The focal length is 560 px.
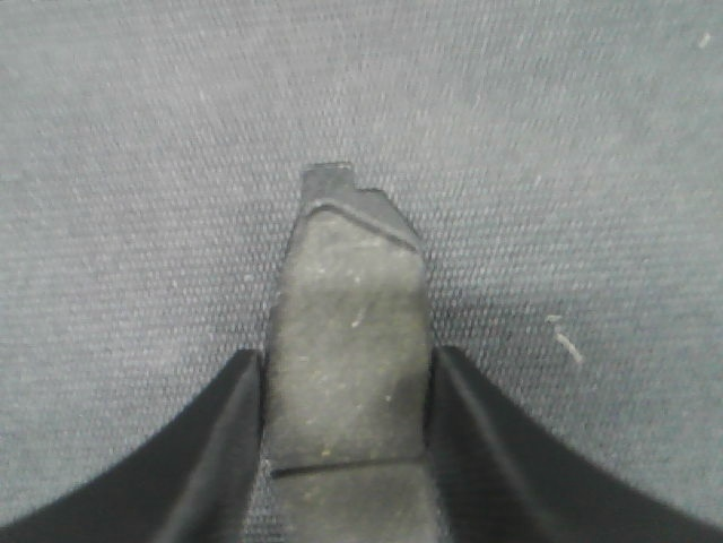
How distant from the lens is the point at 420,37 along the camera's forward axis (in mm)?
146

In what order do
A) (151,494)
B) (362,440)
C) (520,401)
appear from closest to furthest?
(151,494), (362,440), (520,401)

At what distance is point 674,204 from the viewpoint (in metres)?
0.142

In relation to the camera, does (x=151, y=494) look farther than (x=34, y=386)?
No

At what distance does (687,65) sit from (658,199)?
0.112ft

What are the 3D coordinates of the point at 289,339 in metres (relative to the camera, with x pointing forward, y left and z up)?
(0.130, 0.014, -0.022)

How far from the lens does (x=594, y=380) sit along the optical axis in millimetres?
146

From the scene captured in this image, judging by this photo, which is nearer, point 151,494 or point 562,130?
point 151,494

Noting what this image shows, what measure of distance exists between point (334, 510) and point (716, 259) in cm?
11.3

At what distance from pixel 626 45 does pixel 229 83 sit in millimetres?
102

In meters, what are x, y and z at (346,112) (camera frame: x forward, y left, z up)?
(0.148, 0.001, 0.036)

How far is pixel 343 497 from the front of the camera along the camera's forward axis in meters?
0.130

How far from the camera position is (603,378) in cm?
14.6

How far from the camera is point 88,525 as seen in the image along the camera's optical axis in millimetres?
61

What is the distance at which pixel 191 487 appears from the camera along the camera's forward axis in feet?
0.229

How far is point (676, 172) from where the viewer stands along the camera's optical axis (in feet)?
0.465

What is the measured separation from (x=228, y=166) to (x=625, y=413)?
0.402 ft

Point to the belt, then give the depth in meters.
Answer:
(353, 351), 0.119 meters
